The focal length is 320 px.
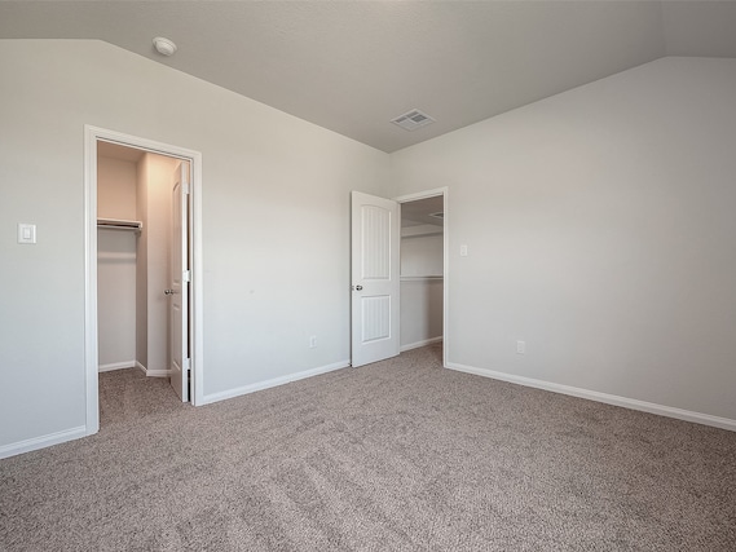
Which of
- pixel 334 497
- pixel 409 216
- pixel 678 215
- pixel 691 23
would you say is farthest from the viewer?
pixel 409 216

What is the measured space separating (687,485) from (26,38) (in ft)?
14.6

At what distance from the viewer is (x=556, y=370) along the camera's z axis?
9.41ft

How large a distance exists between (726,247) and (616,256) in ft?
2.00

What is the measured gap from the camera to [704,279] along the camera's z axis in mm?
2196

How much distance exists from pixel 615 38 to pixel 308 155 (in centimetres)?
264

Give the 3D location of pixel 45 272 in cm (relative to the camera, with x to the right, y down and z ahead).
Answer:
(-200, -2, 209)

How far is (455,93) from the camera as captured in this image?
284 centimetres

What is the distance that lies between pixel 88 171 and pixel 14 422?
1598 millimetres

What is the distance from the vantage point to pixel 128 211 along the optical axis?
398cm

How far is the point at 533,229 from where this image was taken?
3007 millimetres

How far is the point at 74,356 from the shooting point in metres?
2.18

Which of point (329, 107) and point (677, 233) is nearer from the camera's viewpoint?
point (677, 233)

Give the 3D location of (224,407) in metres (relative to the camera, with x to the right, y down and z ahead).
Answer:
(-1.14, 1.06, 2.63)

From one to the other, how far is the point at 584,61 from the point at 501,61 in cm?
62

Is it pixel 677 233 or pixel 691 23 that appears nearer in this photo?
pixel 691 23

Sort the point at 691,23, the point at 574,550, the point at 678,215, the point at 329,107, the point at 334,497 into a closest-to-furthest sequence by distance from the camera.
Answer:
the point at 574,550 < the point at 334,497 < the point at 691,23 < the point at 678,215 < the point at 329,107

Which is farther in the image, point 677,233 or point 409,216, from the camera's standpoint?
point 409,216

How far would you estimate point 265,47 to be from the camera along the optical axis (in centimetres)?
227

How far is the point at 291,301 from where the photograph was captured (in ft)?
10.8

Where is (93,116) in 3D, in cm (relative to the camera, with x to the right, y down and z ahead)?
(-183, -107, 223)

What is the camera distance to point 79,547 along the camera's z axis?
130cm

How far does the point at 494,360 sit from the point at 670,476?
167cm
